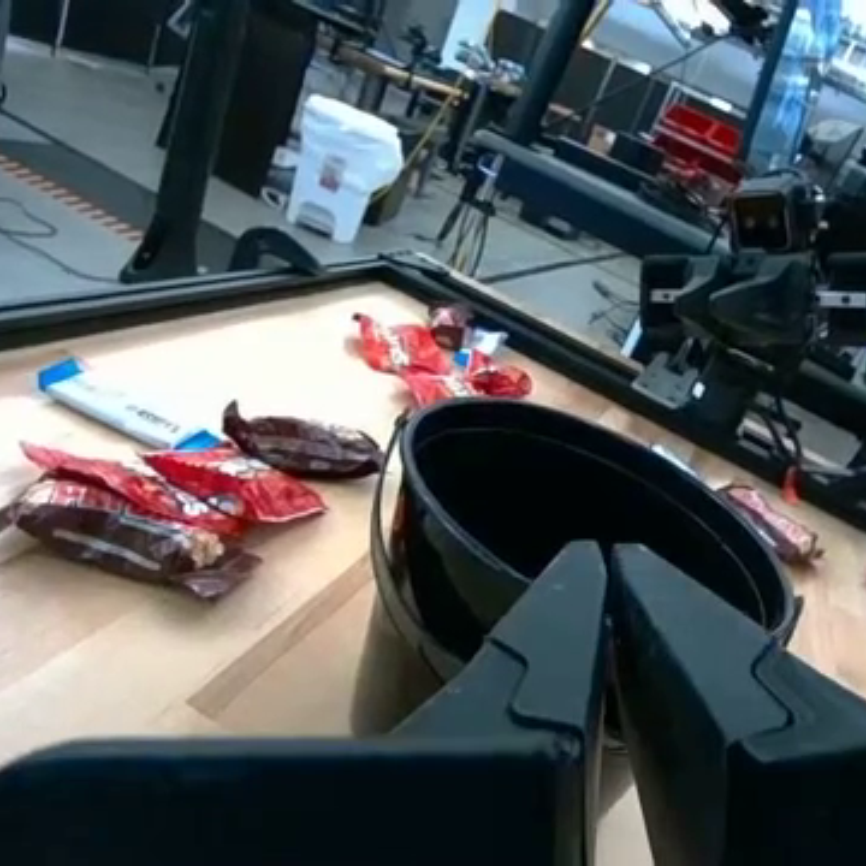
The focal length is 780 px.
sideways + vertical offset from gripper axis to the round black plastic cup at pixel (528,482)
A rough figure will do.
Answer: Left: 2 centimetres; down: 8 centimetres
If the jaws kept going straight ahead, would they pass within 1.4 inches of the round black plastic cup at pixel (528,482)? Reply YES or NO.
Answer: NO
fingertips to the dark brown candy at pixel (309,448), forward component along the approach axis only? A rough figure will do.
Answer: ~30 centimetres
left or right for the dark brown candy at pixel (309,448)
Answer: Left
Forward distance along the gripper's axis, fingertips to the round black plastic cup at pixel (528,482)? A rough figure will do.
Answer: ~22 centimetres
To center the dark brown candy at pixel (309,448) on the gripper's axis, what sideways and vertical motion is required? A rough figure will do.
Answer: Left: 14 centimetres; down: 9 centimetres
